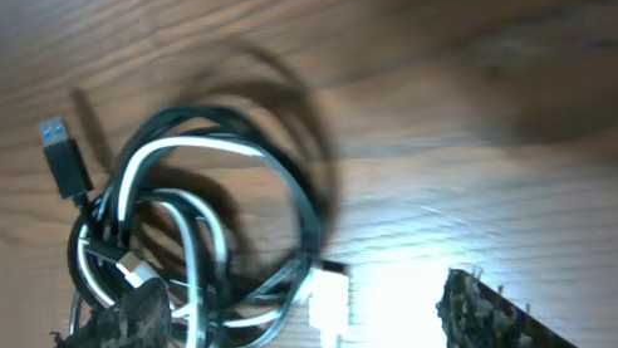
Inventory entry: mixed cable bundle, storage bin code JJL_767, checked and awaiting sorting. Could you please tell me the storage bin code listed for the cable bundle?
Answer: The storage bin code listed is JJL_767.
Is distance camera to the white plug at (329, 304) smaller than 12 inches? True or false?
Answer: true
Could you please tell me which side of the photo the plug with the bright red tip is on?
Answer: The plug on the left side has a blue tip, not a red one.
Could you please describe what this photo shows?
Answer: A tangle of black and white cables lies coiled on a brown wood-grain surface, with a blue-tipped plug sticking out at the left. Two dark, rough-looking gripper tips reach in from the bottom edge. Bright light reflects off the surface between them, and the image is somewhat blurry.
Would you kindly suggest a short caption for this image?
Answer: Coiled cables on a wooden surface
